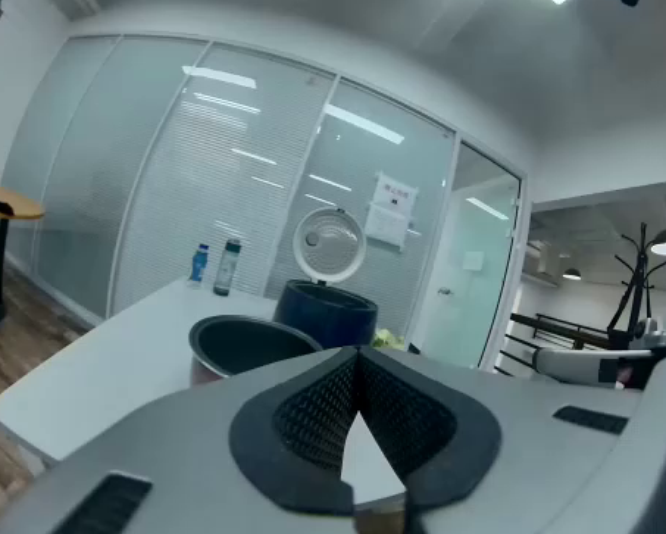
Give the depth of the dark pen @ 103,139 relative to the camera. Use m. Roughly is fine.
I can't find the dark pen in this picture.
The surface at 337,58 is how far from the camera in m? Roughly is fine.
Approximately 1.3 metres.
Work out how far the surface at 494,297 is from the camera's viewpoint. Use m. Roughly is fine.
Around 1.9 metres.
Find a pot and give the pixel.
243,342
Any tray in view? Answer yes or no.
No.
